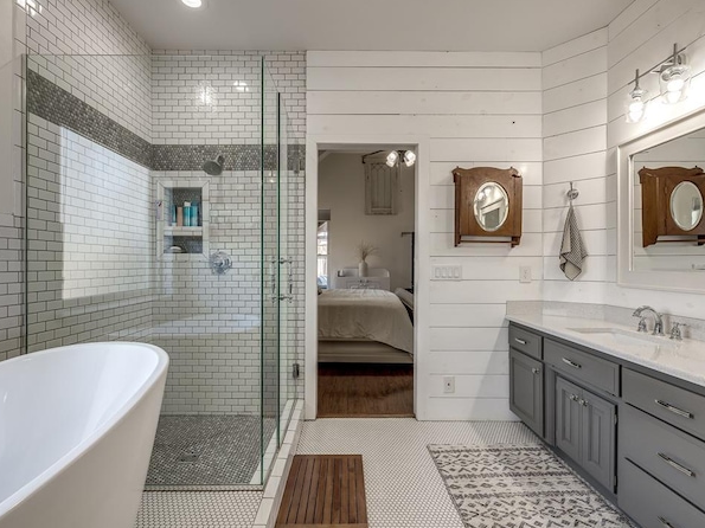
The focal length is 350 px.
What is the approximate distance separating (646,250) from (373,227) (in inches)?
213

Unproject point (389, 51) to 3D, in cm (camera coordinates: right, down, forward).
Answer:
(27, -160, 263)

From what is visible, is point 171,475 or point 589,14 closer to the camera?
point 171,475

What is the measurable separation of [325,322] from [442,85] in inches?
99.3

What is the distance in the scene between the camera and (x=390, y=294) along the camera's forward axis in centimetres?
482

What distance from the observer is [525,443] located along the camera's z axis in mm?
2349

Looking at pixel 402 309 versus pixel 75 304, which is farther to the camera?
pixel 402 309

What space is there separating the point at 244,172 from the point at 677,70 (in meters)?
2.48

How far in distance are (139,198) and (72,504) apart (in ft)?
6.40

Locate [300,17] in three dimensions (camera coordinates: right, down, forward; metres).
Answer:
(-0.34, -1.62, 2.28)

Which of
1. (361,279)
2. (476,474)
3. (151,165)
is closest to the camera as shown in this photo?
(476,474)

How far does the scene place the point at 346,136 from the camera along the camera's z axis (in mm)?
2625

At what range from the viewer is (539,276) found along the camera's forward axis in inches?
104

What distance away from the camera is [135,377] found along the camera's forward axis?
139cm

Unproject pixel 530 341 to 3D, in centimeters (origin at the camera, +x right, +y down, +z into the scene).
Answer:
(118, 52, 232)

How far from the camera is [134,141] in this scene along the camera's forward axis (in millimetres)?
2317

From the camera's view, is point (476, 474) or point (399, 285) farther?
point (399, 285)

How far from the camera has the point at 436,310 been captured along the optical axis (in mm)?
2643

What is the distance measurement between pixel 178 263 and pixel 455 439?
2.26 metres

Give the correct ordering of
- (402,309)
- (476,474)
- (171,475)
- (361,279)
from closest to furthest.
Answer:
(171,475) < (476,474) < (402,309) < (361,279)

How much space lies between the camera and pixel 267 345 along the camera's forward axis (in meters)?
2.04

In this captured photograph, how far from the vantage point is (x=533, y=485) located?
1.88 m

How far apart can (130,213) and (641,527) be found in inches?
123
